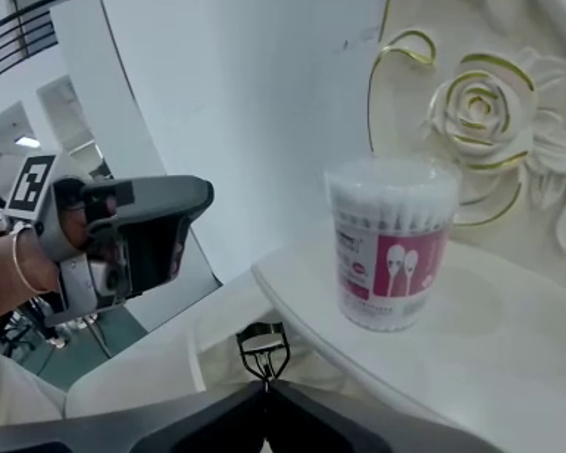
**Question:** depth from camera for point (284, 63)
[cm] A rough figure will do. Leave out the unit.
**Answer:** 25

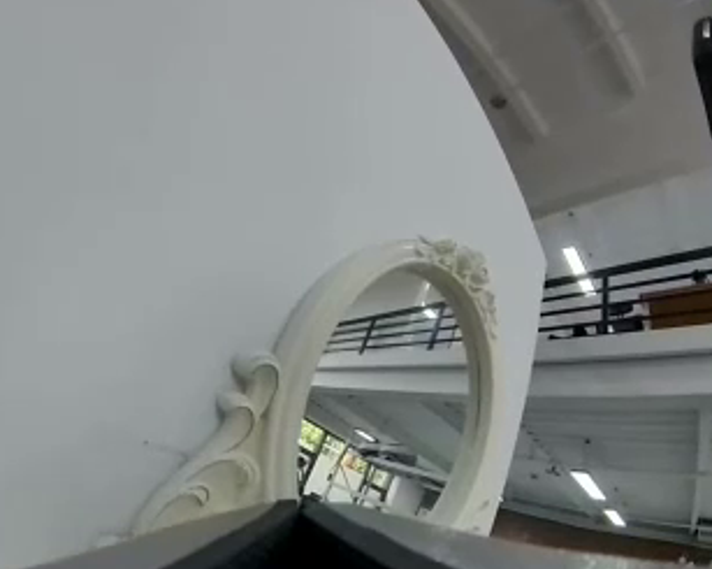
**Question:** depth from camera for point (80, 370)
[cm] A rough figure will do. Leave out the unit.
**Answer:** 32

